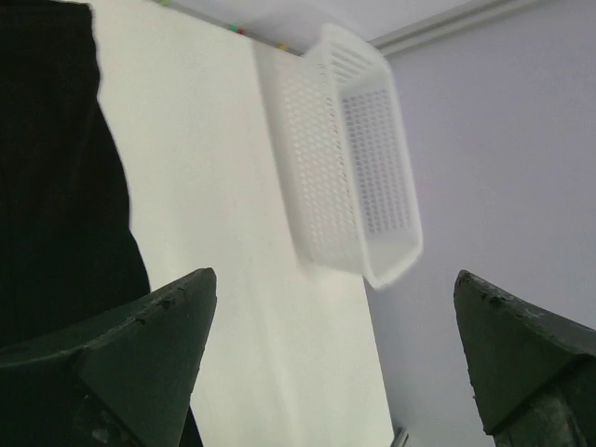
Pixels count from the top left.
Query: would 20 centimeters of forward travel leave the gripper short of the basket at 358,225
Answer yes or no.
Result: yes
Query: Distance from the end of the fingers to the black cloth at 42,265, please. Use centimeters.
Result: About 24.7 centimeters.
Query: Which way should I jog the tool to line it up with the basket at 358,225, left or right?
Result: From what I can see, right.
